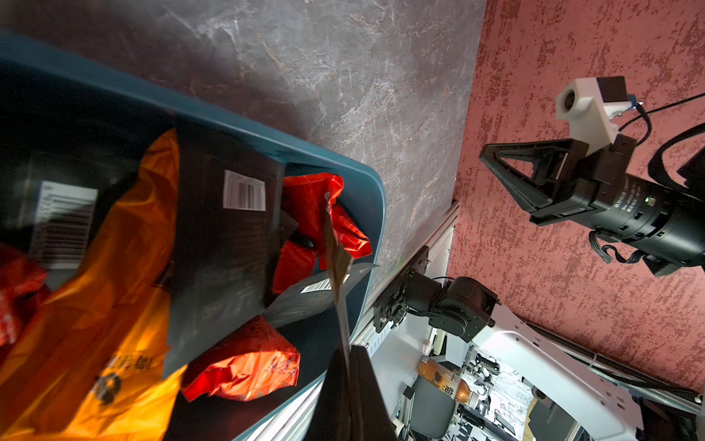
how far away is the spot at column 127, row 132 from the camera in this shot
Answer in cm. 11.5cm.
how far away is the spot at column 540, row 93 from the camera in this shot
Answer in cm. 49.0cm.
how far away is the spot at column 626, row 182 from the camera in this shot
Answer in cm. 22.7cm.
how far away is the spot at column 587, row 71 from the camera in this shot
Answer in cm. 44.1cm.
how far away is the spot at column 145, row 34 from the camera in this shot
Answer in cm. 11.7cm.
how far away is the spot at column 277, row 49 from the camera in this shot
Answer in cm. 16.9cm.
